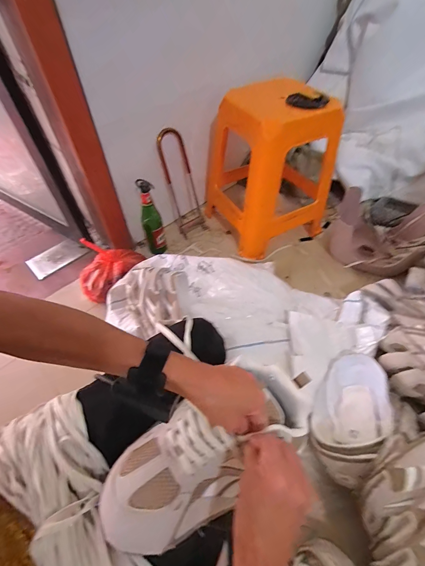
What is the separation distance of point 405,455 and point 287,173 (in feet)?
3.409

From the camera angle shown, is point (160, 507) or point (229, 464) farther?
point (229, 464)

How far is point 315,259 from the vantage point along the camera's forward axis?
3.330 ft

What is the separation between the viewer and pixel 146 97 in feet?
2.441

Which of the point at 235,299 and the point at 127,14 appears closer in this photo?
the point at 127,14

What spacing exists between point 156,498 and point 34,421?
189mm

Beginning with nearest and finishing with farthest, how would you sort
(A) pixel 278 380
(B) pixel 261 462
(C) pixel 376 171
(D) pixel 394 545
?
(B) pixel 261 462
(A) pixel 278 380
(D) pixel 394 545
(C) pixel 376 171

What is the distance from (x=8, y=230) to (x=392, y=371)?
1410mm

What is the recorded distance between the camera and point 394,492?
472 mm

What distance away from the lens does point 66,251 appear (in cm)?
99.9

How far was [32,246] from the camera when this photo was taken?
3.555 feet

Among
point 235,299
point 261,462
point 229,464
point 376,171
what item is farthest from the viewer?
point 376,171

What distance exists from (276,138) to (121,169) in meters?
0.592

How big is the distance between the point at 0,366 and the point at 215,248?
2.503 feet

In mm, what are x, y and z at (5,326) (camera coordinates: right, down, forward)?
(-164, 34, 218)

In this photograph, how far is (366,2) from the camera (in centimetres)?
102.8

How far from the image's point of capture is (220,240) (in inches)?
42.02

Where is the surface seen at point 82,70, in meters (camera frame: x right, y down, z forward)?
(-0.261, -0.428, 0.547)

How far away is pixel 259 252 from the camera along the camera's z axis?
3.224ft

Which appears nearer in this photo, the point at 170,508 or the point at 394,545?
the point at 170,508

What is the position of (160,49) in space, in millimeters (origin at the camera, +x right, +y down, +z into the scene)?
(-113, -506, 589)

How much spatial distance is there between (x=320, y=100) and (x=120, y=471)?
95.8 cm

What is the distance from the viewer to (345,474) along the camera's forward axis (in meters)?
0.570
